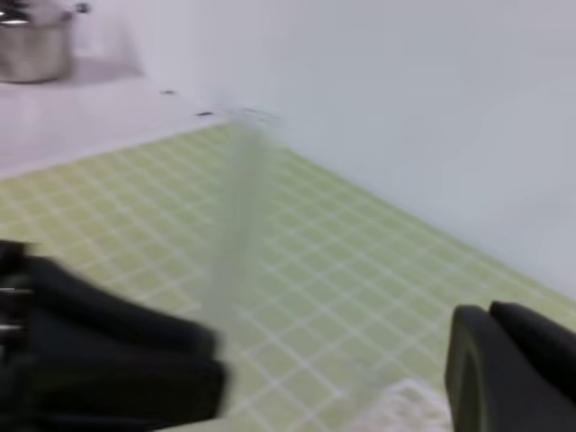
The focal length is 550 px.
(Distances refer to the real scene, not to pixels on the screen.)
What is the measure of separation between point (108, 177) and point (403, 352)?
528 millimetres

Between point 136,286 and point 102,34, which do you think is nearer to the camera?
point 136,286

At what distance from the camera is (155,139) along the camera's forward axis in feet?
3.256

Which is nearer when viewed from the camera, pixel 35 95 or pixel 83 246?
pixel 83 246

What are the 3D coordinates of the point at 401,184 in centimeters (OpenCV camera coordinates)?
(18.7, -7.1, 82.9)

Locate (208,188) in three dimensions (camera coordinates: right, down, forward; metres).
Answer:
(-0.109, -0.066, 0.852)

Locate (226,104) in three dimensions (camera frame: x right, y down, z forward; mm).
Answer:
(-104, -254, 1100)

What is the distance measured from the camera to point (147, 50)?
1254mm

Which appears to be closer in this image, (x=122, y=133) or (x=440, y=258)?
(x=440, y=258)

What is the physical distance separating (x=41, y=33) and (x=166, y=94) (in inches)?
11.25

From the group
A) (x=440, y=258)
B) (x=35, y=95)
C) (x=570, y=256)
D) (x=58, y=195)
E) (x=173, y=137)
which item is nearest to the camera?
(x=570, y=256)

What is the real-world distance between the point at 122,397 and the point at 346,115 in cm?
76.6

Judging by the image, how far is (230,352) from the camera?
565 mm

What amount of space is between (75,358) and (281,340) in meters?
0.454

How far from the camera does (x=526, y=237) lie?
0.708 meters

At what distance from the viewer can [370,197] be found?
33.91 inches

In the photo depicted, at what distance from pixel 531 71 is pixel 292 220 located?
0.354 m

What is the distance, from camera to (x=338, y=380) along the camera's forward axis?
54.5 centimetres

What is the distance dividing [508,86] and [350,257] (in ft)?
0.922

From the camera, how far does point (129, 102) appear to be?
115.0 cm

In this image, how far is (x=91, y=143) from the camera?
3.185 ft

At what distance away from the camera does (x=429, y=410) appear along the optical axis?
47.1 centimetres

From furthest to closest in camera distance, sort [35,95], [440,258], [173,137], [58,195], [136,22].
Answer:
[136,22], [35,95], [173,137], [58,195], [440,258]
